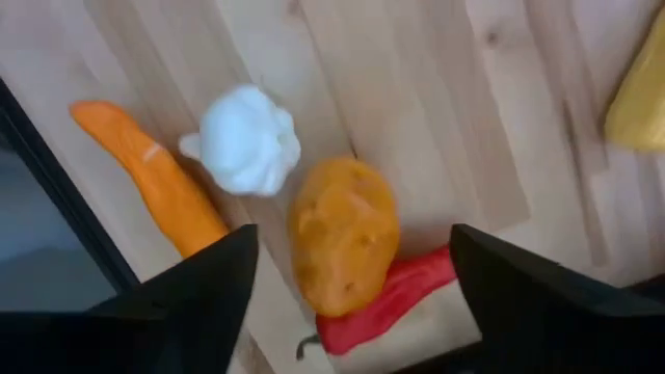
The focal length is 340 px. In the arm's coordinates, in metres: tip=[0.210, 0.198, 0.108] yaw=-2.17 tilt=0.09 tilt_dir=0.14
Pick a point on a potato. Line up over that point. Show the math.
Potato: pixel (343, 234)
Going straight down, the gripper lands at: (359, 176)
Gap right in the picture ≈ -0.008 m
Gap up in the picture ≈ -0.026 m
Picture right, in the arm's axes = (cos(yaw), sin(yaw)) = (cos(-2.17), sin(-2.17)) = (-0.564, -0.826)
Picture up, in the arm's axes = (-sin(yaw), cos(yaw)) = (0.826, -0.564)
Move = gap right × picture right + gap up × picture up = -0.008 × (-0.564, -0.826) + (-0.026) × (0.826, -0.564) = (-0.017, 0.021) m
New position = tip + move = (0.210, 0.198) + (-0.017, 0.021) = (0.193, 0.219) m
Distance to move = √((-0.017)² + 0.021²) = 0.027 m
Lined up before moving (within 0.02 m)? 0.027 ≥ 0.02, so no
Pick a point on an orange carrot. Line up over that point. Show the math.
Orange carrot: pixel (156, 178)
Going straight down, the gripper lands at: (359, 176)
Gap right in the picture ≈ -0.117 m
Gap up in the picture ≈ -0.005 m
Picture right, in the arm's axes = (cos(yaw), sin(yaw)) = (cos(-2.17), sin(-2.17)) = (-0.564, -0.826)
Picture up, in the arm's axes = (-sin(yaw), cos(yaw)) = (0.826, -0.564)
Move = gap right × picture right + gap up × picture up = -0.117 × (-0.564, -0.826) + (-0.005) × (0.826, -0.564) = (0.062, 0.099) m
New position = tip + move = (0.210, 0.198) + (0.062, 0.099) = (0.272, 0.297) m
Distance to move = √(0.062² + 0.099²) = 0.117 m
Lined up before moving (within 0.02 m)? 0.117 ≥ 0.02, so no
